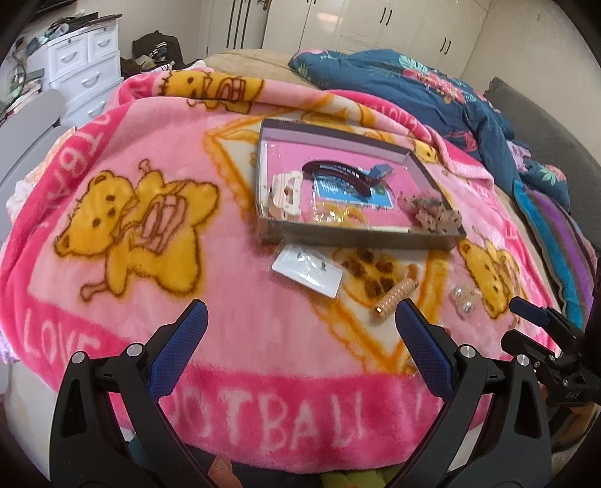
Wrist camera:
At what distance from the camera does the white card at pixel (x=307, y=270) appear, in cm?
21.7
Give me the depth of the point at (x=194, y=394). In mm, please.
131
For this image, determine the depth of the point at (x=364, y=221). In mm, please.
288
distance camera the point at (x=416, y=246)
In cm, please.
28.2
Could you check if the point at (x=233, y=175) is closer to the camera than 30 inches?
Yes
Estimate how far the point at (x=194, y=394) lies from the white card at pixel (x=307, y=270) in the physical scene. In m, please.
0.149
